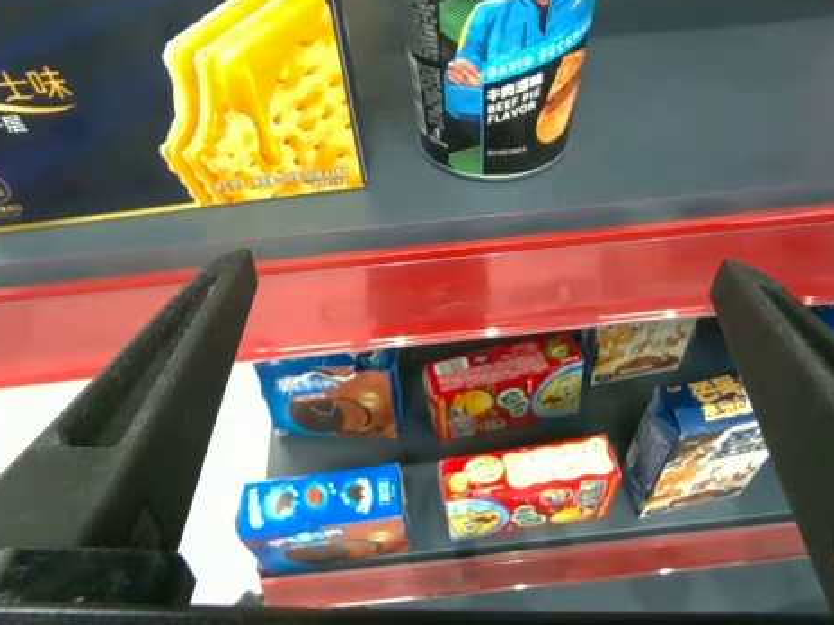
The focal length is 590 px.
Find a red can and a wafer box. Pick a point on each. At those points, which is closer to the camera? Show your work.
Red can: pixel (498, 388), depth ~ 60.3 cm
Wafer box: pixel (90, 101), depth ~ 22.6 cm
Comparison: 22.6 < 60.3
Answer: wafer box
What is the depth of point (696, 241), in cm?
24.9
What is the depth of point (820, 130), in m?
0.282
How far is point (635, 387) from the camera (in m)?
0.673
